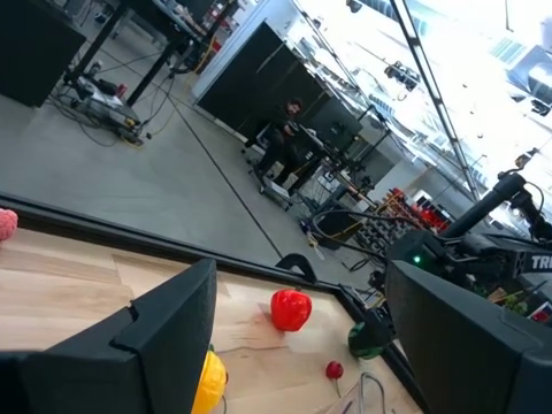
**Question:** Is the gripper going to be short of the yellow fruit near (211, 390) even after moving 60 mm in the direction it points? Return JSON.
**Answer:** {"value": true}

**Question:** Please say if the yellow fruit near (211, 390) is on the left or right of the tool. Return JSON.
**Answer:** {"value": "left"}

